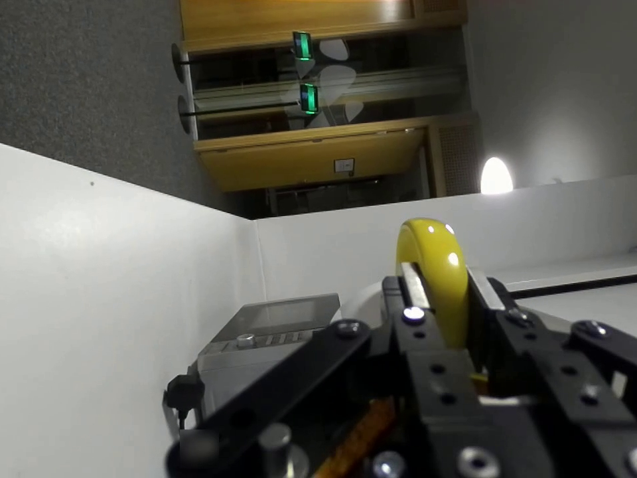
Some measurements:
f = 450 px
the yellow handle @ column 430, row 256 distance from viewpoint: 15.8 cm
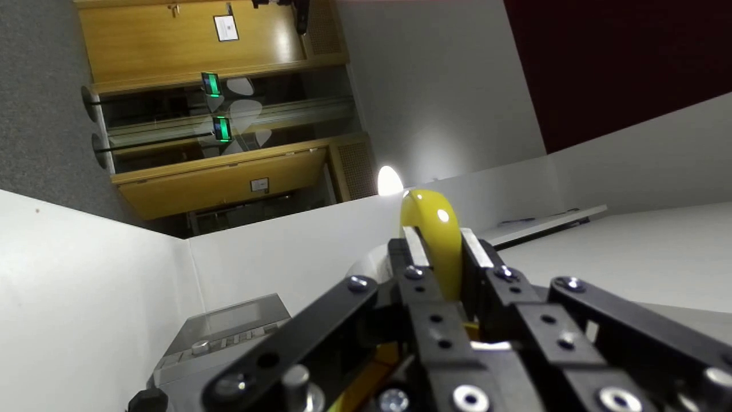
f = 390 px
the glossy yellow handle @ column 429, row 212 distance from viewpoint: 16.2 cm
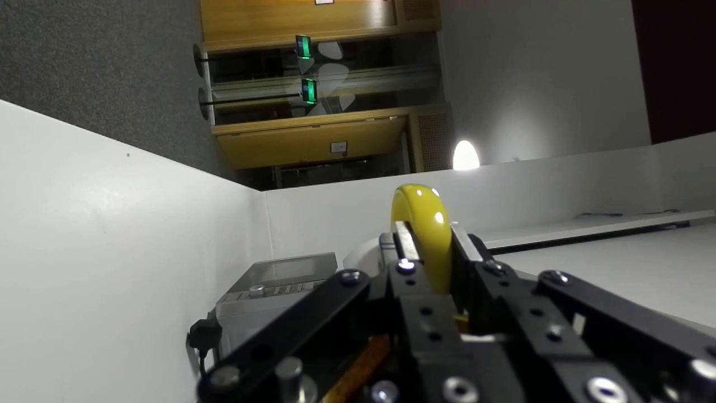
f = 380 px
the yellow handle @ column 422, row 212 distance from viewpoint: 16.1 cm
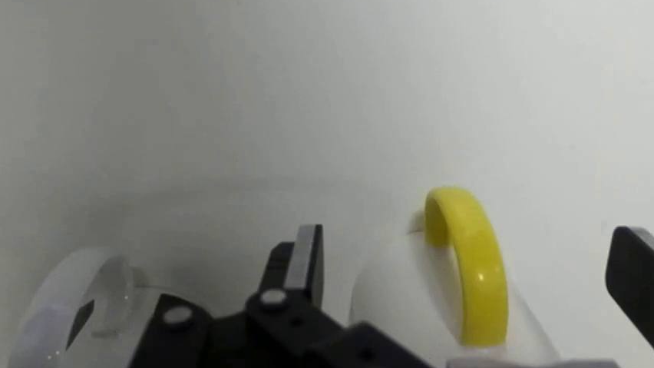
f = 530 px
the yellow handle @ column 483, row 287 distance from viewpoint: 18.2 cm
